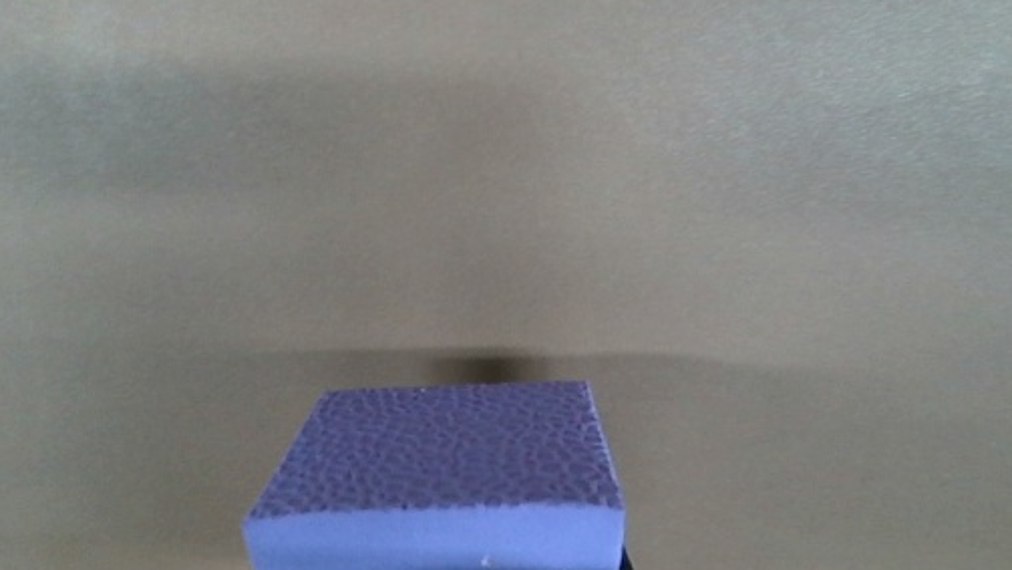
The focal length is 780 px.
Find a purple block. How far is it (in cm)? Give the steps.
Pixel: (471, 486)
Endpoints: (266, 489), (618, 489)
Span in pixels = 618 - 266 = 352 px
Real span ≈ 5.8 cm
Depth = focal length × real span / span in pixels = 780 × 5.8 / 352 = 12.9 cm
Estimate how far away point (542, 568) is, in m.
0.12
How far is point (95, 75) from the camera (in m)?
0.20
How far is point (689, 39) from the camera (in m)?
0.19
